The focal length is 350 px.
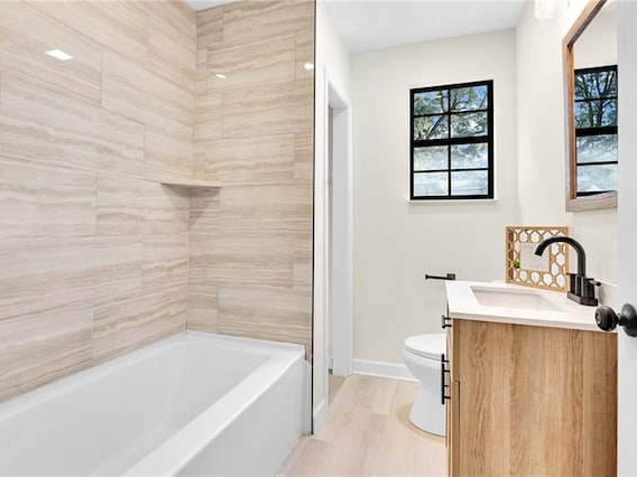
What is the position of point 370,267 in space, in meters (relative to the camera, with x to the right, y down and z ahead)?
(0.41, 0.22, 2.68)

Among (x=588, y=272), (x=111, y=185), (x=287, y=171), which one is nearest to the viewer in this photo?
(x=588, y=272)

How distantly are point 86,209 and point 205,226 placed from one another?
2.26 feet

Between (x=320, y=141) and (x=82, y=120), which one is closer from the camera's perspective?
(x=82, y=120)

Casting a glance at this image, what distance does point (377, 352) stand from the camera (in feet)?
8.79

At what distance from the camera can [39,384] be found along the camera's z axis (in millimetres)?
1426

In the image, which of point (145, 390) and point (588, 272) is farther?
point (145, 390)

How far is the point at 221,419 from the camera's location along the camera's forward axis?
1.22 meters

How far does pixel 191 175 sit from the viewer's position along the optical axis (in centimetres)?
224

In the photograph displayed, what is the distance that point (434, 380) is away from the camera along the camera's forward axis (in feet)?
6.12

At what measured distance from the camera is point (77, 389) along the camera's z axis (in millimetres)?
1454

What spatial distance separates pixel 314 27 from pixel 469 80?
47.5 inches

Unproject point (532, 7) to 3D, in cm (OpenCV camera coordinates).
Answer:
(127, -137, 199)

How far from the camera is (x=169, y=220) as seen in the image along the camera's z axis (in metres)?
2.08

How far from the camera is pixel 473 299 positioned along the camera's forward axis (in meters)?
1.28

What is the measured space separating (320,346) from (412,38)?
226cm

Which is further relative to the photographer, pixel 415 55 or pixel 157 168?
pixel 415 55

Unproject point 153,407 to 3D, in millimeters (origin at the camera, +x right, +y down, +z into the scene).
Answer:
(-828, 849, 1778)

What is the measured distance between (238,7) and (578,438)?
102 inches

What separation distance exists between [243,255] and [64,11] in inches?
53.5

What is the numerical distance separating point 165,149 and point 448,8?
195cm

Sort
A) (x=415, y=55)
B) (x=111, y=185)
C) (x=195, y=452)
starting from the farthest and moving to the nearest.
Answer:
(x=415, y=55)
(x=111, y=185)
(x=195, y=452)

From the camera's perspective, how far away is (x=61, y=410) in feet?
4.53
